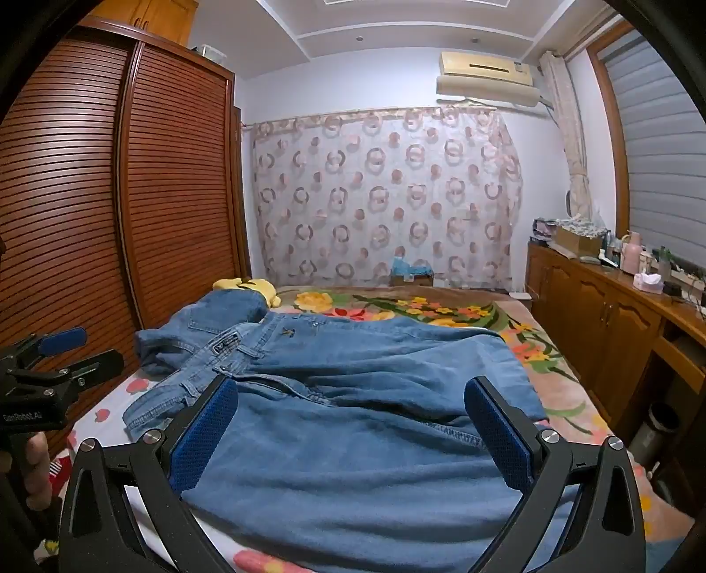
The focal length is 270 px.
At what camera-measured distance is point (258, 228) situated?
2350mm

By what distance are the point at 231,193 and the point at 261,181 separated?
88.3cm

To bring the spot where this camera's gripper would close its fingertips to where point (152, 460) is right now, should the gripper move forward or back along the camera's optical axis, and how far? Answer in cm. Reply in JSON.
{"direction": "back", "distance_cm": 7.7}

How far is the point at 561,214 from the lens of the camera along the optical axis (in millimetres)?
1623

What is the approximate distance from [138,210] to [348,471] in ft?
3.771

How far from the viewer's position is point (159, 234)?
94.2 cm

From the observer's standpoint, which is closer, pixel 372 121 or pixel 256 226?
pixel 372 121

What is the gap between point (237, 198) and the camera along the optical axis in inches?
57.99

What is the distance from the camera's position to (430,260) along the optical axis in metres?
2.071

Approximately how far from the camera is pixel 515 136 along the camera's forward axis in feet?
5.131

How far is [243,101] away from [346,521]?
2.978m

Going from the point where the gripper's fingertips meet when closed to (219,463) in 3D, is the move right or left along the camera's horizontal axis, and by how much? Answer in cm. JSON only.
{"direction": "left", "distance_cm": 11.4}

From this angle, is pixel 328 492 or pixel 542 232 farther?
pixel 542 232

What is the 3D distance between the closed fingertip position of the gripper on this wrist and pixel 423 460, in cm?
14.0

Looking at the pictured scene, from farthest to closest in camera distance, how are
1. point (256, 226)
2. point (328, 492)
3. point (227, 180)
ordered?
point (256, 226) → point (227, 180) → point (328, 492)

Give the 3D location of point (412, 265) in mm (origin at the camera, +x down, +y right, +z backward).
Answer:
(-298, 506, -2121)

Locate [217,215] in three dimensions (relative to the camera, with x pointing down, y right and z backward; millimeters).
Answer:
(-466, -698, -1311)

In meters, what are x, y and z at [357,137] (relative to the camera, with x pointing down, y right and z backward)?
(-1.311, 0.075, -1.911)

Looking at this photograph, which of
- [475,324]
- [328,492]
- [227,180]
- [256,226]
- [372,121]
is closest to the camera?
[328,492]

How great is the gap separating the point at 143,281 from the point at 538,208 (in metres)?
2.501

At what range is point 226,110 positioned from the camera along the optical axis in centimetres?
122.8

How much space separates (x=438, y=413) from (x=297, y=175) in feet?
7.427

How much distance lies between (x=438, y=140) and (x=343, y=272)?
1.331 meters

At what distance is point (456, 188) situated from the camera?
6.066 ft

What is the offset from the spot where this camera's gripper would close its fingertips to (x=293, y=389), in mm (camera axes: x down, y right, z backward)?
(60, -62, -165)

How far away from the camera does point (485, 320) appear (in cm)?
110.3
